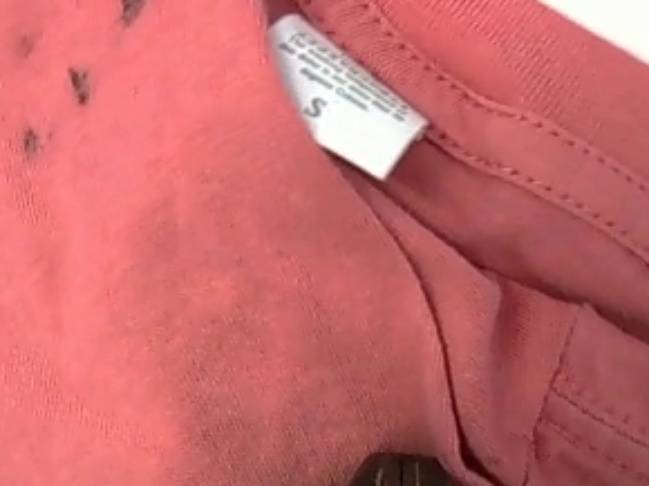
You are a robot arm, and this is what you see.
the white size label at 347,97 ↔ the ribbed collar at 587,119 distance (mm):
38
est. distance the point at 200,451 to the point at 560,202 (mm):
71
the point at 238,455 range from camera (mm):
143
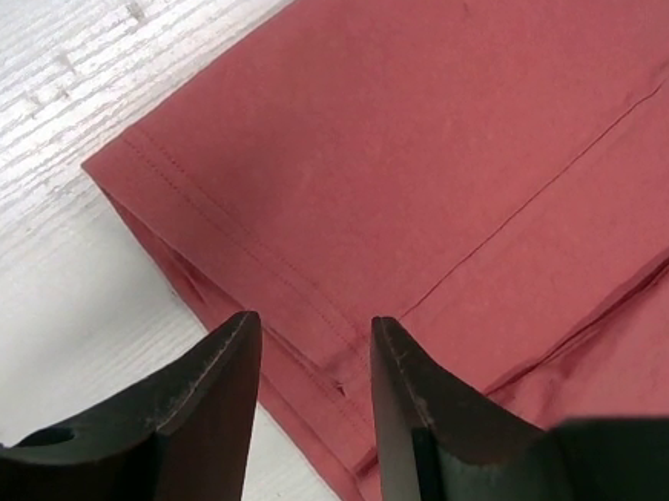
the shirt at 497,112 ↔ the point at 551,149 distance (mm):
31
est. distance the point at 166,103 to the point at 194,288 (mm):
70
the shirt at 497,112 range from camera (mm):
246
